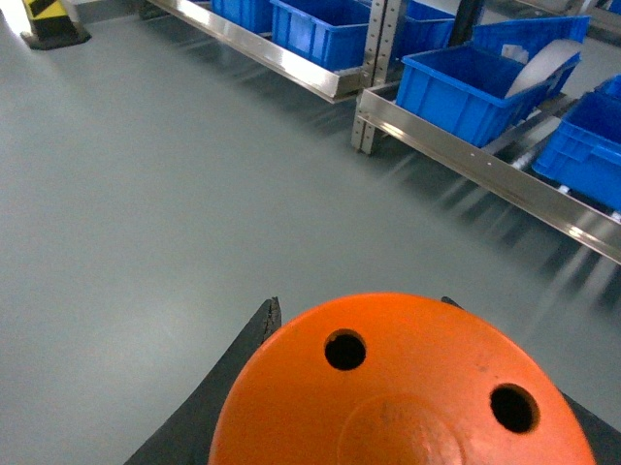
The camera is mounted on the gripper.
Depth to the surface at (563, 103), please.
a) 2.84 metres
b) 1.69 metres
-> b) 1.69 metres
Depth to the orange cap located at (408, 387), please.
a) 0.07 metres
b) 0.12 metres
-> a) 0.07 metres
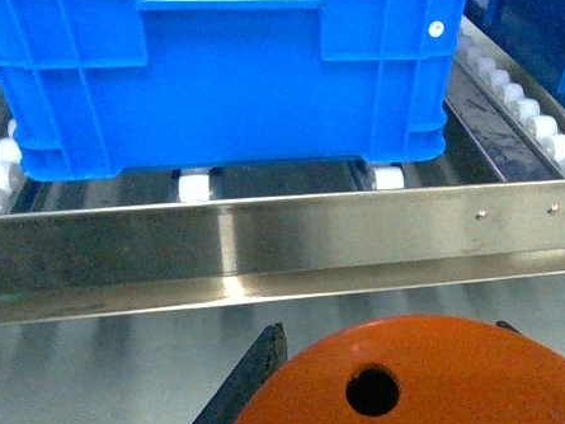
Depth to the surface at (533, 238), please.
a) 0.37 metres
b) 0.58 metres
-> a) 0.37 metres
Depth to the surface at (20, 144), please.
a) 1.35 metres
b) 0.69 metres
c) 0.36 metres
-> c) 0.36 metres
